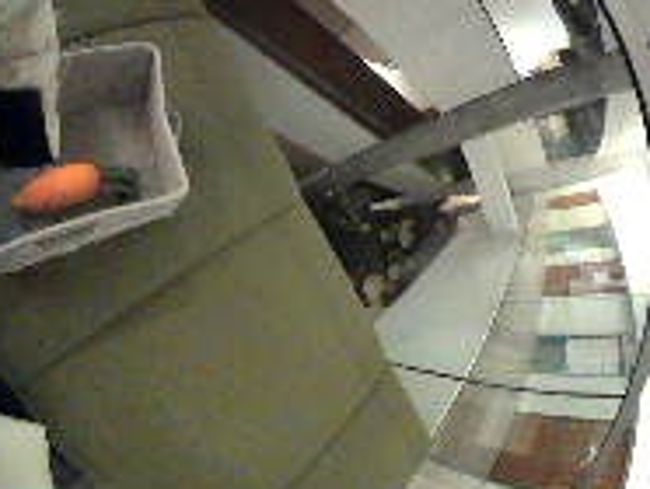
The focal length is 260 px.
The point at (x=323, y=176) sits 595.7 centimetres from the camera.
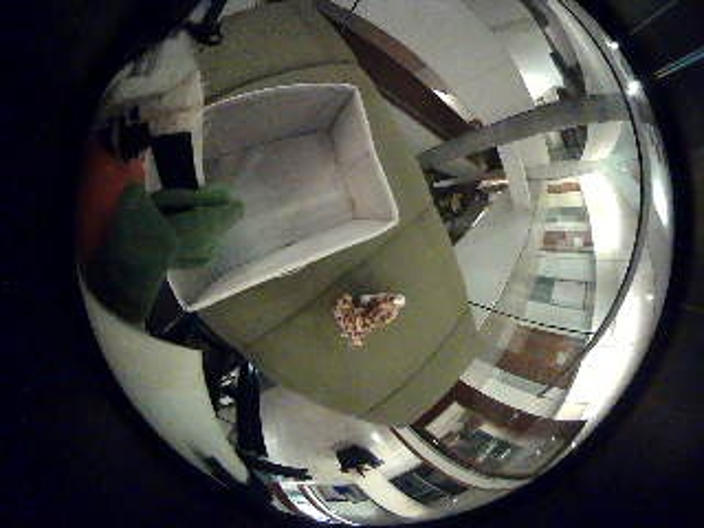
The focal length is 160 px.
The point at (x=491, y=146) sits 349.6 centimetres from the camera.
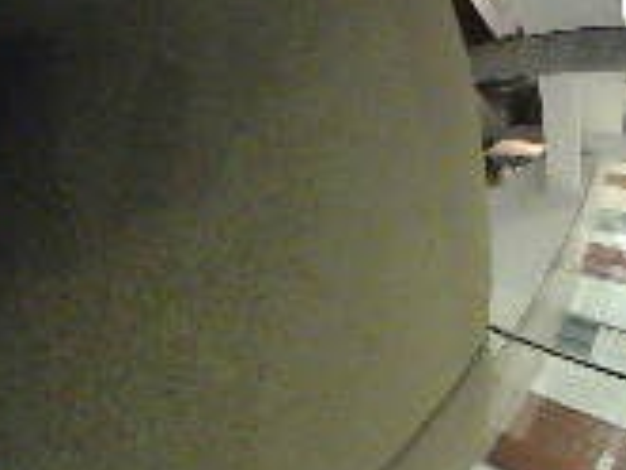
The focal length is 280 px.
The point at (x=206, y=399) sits 14.0 centimetres from the camera.
